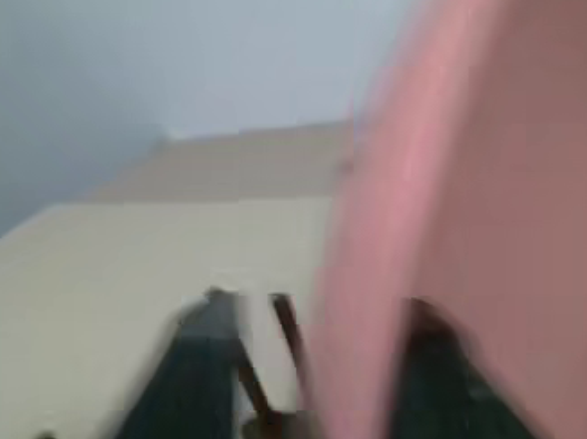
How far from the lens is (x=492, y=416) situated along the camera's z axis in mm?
68

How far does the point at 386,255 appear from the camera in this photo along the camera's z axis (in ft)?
0.23

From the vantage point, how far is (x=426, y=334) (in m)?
0.08

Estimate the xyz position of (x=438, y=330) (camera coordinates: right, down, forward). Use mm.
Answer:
(16, 12, 77)

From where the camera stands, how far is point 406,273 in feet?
0.23

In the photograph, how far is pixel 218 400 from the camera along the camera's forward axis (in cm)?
6.8

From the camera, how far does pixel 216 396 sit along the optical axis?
0.07 metres

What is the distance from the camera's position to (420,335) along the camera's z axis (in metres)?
0.08

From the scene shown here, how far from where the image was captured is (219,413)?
2.61 inches
